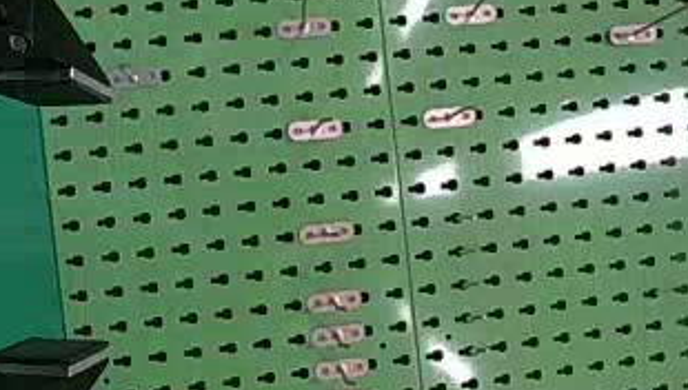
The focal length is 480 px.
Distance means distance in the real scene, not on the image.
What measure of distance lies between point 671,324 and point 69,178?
1.042 metres

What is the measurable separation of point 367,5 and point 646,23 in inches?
19.19

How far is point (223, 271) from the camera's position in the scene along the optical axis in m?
0.758

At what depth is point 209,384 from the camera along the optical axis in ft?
2.455

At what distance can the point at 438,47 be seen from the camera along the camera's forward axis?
83.4 centimetres

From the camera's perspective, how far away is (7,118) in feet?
2.330

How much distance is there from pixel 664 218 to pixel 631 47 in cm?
30.0

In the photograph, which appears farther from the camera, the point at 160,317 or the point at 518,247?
the point at 518,247

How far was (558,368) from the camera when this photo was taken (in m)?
0.822

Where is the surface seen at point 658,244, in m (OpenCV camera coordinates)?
(0.542, 0.088, 0.853)

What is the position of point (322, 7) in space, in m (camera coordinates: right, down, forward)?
(-0.036, -0.306, 0.798)

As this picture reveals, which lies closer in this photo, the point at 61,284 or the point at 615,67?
the point at 61,284

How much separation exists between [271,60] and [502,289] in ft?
1.770

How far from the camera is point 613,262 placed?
843mm

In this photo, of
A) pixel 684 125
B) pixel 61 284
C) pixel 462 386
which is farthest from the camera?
pixel 684 125

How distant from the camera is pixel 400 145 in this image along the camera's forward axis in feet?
2.637

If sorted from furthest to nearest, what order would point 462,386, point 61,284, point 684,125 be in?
1. point 684,125
2. point 462,386
3. point 61,284

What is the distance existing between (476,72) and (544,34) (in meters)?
0.137

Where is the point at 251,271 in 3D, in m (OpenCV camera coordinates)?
(-0.154, 0.127, 0.783)

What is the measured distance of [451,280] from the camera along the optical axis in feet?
2.641

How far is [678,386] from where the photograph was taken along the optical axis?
846mm

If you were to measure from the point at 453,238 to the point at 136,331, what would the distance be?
0.540 metres

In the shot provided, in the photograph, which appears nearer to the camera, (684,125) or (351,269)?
(351,269)
